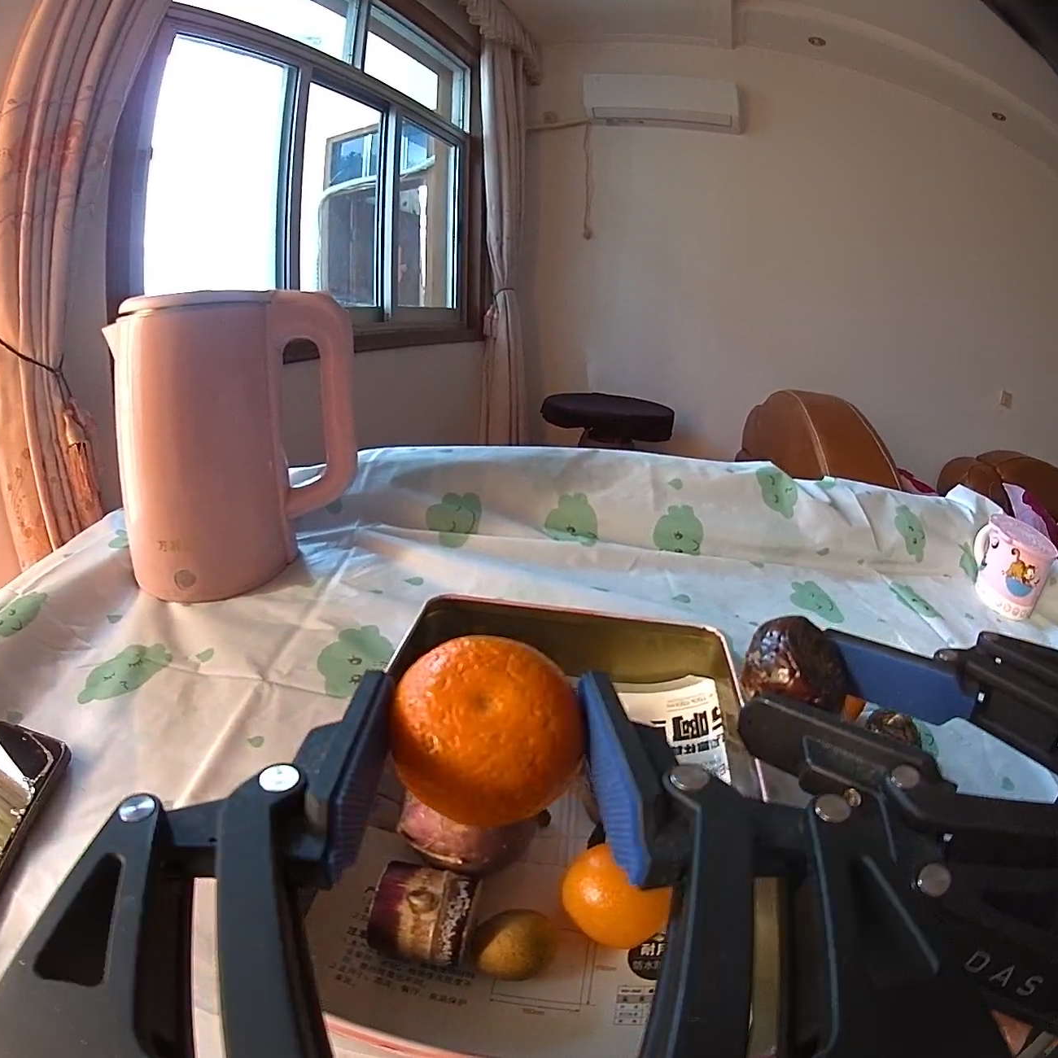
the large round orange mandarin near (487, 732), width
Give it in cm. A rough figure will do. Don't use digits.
Four centimetres
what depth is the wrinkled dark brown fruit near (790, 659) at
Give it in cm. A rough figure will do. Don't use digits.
Eleven centimetres
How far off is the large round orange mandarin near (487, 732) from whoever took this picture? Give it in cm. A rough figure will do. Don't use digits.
Ten centimetres
